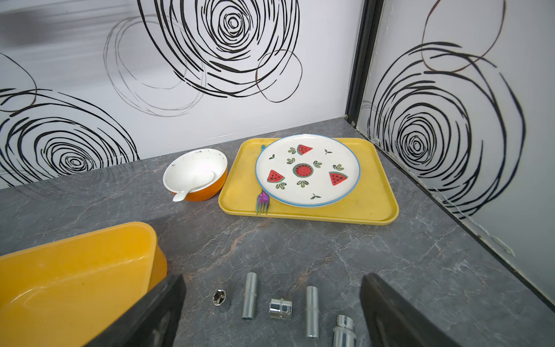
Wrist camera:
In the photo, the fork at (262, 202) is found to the left of the gripper.
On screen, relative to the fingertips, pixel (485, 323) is lower.
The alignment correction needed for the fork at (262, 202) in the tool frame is 19 mm to the left and 115 mm down.
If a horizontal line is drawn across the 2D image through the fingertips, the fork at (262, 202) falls above it.
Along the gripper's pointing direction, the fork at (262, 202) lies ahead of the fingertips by 231 mm.
